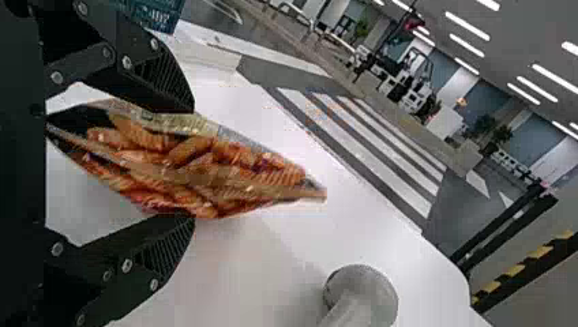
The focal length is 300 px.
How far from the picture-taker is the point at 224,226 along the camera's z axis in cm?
32.9

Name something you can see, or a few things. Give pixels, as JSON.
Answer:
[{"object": "snack bag", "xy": [205, 170]}]

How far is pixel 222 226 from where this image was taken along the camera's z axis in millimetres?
328

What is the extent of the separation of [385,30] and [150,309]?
15214 mm

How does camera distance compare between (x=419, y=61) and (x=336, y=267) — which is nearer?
(x=336, y=267)

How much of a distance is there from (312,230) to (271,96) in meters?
2.997

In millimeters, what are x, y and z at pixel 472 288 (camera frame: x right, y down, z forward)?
(1295, 915, 2128)

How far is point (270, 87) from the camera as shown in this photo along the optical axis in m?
3.501

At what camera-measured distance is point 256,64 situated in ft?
13.068

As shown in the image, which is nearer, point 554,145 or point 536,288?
point 536,288

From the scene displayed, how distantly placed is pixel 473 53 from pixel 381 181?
28.590 feet

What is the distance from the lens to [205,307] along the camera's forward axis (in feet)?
0.810

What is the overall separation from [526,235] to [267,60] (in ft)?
12.451

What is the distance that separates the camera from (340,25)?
14.116 meters

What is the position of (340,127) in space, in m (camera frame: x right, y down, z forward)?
(0.597, -0.449, 3.814)

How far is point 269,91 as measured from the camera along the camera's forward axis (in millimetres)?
3335

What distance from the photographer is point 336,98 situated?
201.12 inches

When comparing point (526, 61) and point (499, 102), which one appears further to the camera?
point (499, 102)
